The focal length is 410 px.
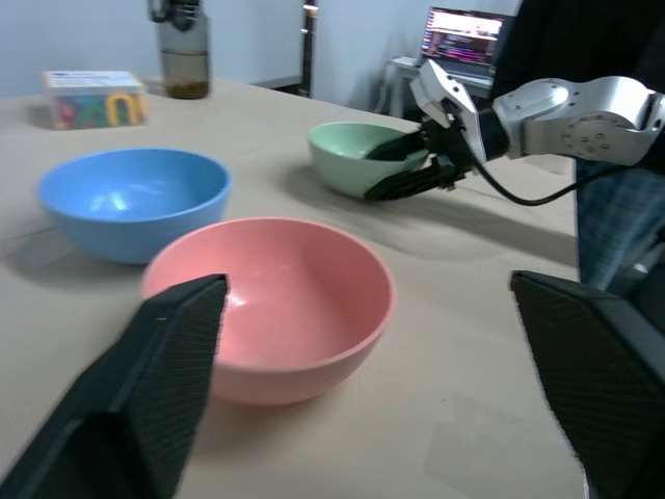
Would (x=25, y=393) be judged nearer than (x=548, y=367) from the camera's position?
No

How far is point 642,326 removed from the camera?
2.60 inches

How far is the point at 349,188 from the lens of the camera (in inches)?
16.67

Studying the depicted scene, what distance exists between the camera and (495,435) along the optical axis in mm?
221

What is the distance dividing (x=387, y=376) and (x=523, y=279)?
164mm

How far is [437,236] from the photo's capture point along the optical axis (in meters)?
0.39

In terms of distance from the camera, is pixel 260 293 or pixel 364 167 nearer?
pixel 260 293

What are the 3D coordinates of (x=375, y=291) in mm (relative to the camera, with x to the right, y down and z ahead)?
(25, 24, 248)

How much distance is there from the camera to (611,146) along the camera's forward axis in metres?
0.35

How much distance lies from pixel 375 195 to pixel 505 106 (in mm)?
147

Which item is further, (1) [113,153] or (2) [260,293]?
(1) [113,153]

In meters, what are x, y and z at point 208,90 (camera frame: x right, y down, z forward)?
(-0.233, -0.299, 0.754)

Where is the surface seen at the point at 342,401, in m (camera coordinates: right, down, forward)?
(0.004, 0.083, 0.229)

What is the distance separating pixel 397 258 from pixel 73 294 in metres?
0.25

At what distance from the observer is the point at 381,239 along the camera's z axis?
0.38 m

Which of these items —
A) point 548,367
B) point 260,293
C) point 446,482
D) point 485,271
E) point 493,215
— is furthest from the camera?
point 493,215

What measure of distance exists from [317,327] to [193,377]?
19.0 cm

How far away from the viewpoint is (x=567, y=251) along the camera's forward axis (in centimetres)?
39.5

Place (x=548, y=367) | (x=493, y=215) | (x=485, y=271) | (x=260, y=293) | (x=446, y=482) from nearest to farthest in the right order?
(x=548, y=367) < (x=446, y=482) < (x=260, y=293) < (x=485, y=271) < (x=493, y=215)

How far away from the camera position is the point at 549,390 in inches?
3.37

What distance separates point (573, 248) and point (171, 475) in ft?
1.38

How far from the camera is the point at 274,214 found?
39.9 cm

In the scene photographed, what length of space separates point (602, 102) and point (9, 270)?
1.576 ft
